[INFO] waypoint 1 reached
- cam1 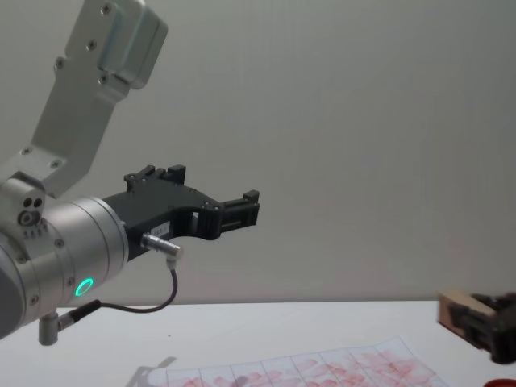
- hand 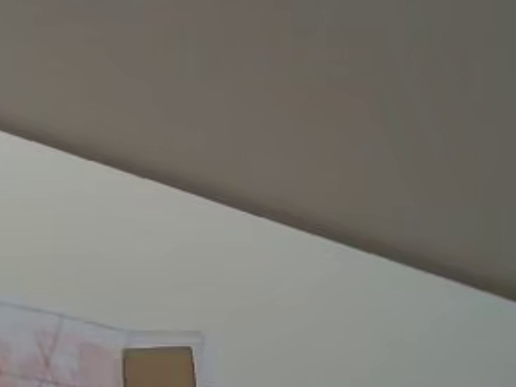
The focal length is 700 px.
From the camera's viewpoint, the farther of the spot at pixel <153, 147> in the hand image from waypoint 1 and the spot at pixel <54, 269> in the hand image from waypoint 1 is the spot at pixel <153, 147> in the hand image from waypoint 1.
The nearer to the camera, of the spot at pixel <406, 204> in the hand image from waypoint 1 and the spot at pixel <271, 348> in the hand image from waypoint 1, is the spot at pixel <271, 348> in the hand image from waypoint 1.
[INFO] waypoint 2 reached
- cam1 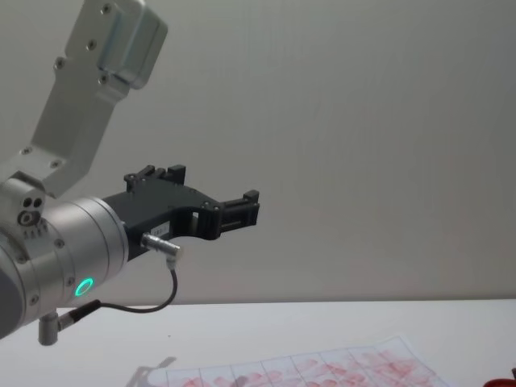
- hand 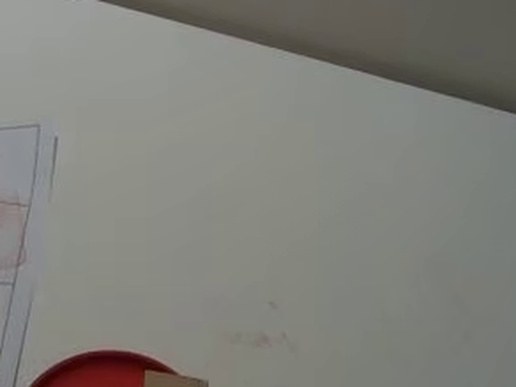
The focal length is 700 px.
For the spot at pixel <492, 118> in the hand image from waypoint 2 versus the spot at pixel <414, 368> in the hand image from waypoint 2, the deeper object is the spot at pixel <492, 118> in the hand image from waypoint 2.
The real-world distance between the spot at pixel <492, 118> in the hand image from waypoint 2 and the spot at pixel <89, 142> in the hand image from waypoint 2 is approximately 20cm.
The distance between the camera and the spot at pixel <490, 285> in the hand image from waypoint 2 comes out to 29cm.
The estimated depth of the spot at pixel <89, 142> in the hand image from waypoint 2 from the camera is 28cm.
